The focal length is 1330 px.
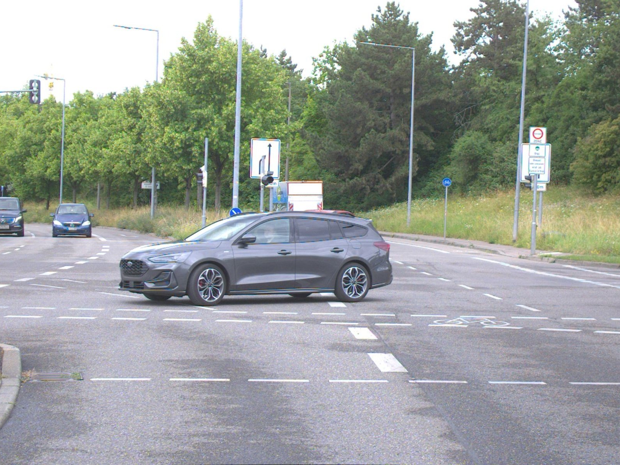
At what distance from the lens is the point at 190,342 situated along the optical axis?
573 inches

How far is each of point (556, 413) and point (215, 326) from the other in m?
7.39

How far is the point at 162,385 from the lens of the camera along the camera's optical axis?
1116 centimetres

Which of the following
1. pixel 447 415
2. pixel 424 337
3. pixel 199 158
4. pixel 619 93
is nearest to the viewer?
pixel 447 415

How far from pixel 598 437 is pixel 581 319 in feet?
33.3

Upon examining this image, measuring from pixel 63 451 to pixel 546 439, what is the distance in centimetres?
315

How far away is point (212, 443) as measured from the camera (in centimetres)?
853

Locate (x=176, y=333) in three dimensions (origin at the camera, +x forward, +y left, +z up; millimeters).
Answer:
(15533, 1568, -1174)

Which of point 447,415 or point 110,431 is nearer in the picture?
point 110,431

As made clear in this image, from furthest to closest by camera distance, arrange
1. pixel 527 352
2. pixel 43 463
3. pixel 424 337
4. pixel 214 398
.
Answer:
1. pixel 424 337
2. pixel 527 352
3. pixel 214 398
4. pixel 43 463

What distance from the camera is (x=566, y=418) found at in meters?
9.77

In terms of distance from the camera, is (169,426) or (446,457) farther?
(169,426)

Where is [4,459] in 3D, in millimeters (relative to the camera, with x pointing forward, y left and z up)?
(7830, 1805, -1332)

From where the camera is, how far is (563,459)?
26.8 ft

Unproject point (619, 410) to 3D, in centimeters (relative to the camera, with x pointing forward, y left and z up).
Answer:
(1025, -238, -136)

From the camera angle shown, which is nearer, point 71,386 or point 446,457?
point 446,457

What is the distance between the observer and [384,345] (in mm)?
14713

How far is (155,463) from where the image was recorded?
7877 millimetres

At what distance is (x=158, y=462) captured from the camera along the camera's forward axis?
25.7ft

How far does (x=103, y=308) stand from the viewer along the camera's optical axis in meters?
19.3

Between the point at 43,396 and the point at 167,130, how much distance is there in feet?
183

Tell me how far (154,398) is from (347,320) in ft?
25.3

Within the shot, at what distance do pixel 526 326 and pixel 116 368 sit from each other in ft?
22.9
